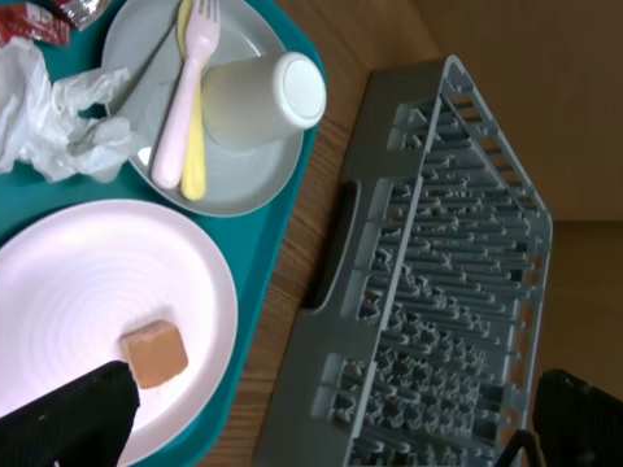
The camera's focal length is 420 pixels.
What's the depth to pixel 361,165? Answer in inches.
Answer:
roughly 18.8 in
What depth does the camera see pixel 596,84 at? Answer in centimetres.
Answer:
roughly 61.3 cm
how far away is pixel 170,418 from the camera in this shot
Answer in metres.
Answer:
roughly 0.336 m
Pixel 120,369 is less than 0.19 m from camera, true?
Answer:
yes
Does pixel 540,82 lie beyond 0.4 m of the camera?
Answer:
yes
